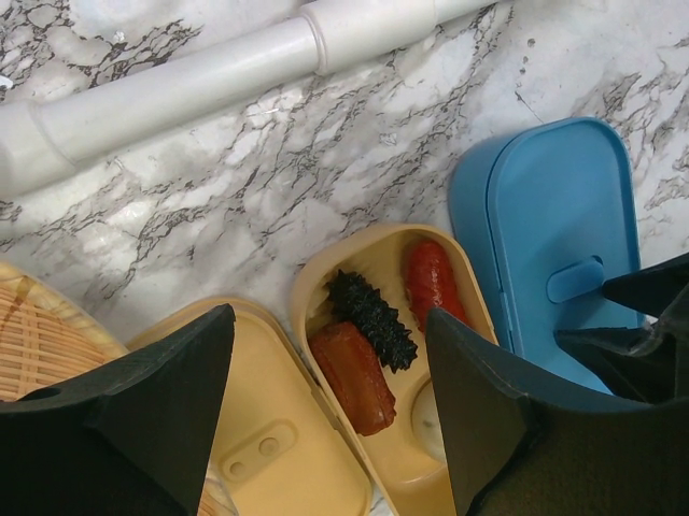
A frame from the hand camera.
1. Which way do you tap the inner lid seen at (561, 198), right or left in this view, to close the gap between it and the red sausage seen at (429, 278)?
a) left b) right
a
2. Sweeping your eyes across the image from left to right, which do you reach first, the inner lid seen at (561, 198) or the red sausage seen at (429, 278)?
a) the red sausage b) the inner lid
a
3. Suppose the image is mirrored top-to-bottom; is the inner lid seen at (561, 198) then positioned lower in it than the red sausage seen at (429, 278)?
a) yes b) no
a
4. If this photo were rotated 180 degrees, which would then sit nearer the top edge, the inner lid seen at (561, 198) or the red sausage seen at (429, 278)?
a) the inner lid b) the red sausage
b
